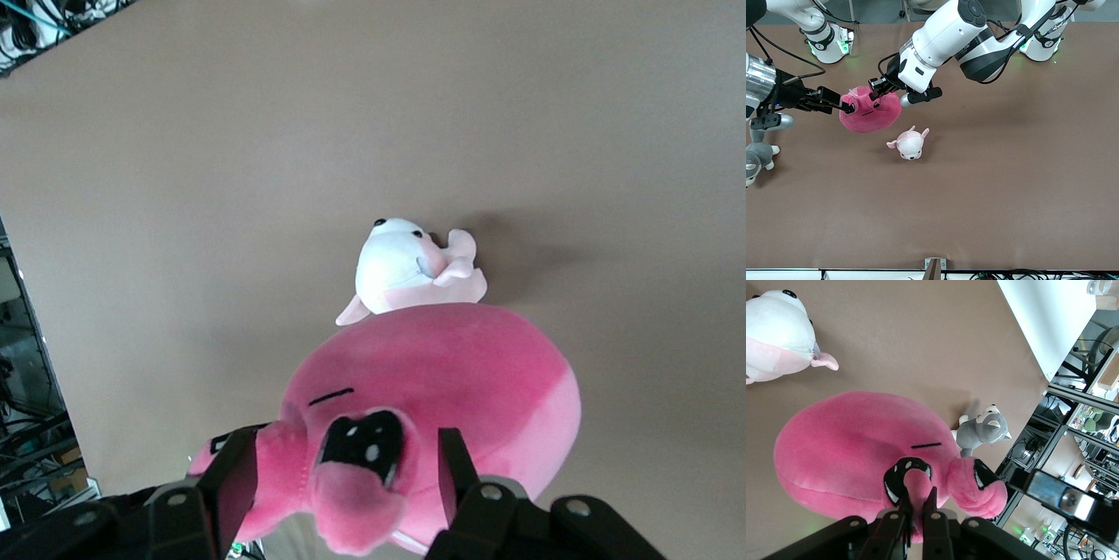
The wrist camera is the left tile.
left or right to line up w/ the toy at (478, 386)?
Right
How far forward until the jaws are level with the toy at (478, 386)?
0.010 meters
